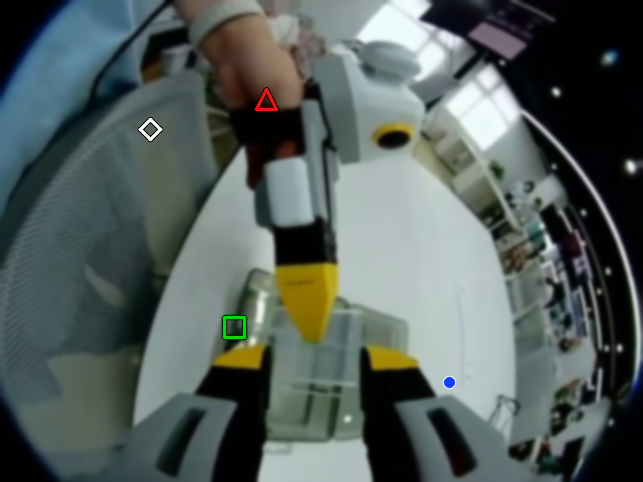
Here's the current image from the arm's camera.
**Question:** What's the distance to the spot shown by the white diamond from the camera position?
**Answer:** 0.149 m.

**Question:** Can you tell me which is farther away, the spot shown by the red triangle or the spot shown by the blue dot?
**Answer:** The spot shown by the blue dot.

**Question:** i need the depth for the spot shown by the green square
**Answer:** 0.172 m.

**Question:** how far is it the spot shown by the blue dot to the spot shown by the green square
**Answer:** 0.420 m.

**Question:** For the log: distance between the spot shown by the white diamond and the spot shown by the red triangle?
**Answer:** 0.141 m.

